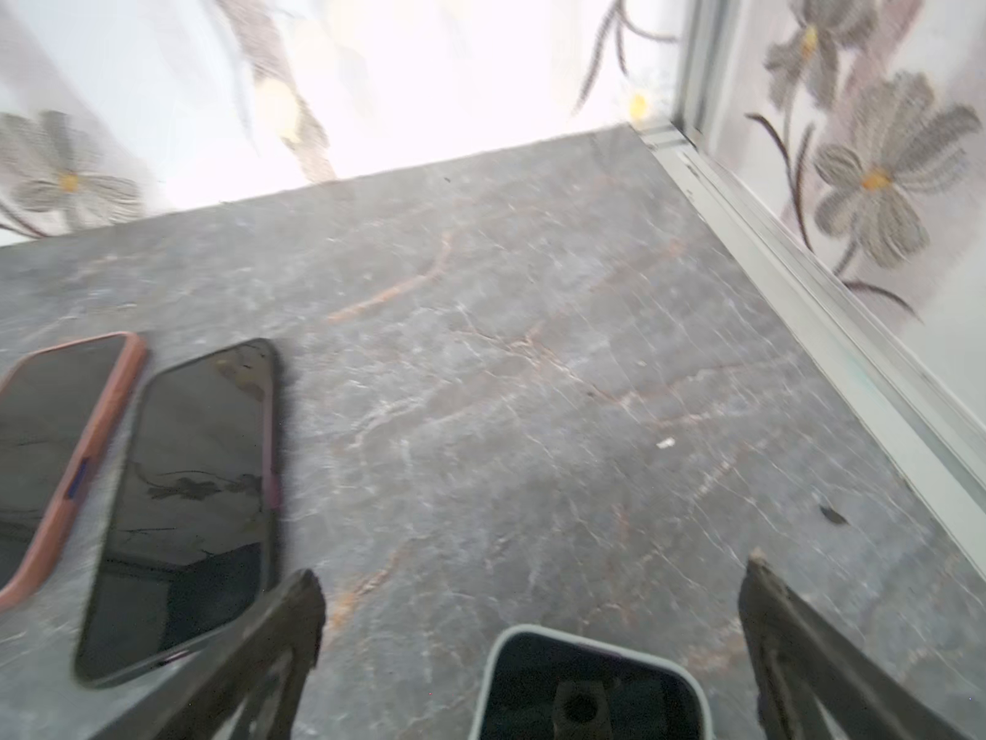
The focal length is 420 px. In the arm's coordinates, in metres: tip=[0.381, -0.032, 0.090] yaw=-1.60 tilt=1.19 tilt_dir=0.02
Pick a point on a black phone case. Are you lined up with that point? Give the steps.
Black phone case: pixel (271, 481)
Going straight down, the gripper lands at: (546, 648)
Error right in the image ≈ -0.127 m
Error up in the image ≈ 0.064 m
Image right, in the arm's axes = (cos(yaw), sin(yaw)) = (cos(-1.60), sin(-1.60)) = (-0.029, -1.000)
Image up, in the arm's axes = (-sin(yaw), cos(yaw)) = (1.000, -0.029)
Move = error right × image right + error up × image up = -0.127 × (-0.029, -1.000) + 0.064 × (1.000, -0.029) = (0.068, 0.125) m
Target = tip + move = (0.381, -0.032) + (0.068, 0.125) = (0.449, 0.093) m
Distance to move = √(0.068² + 0.125²) = 0.142 m
Lined up (within 0.02 m)? 0.142 ≥ 0.02, so no
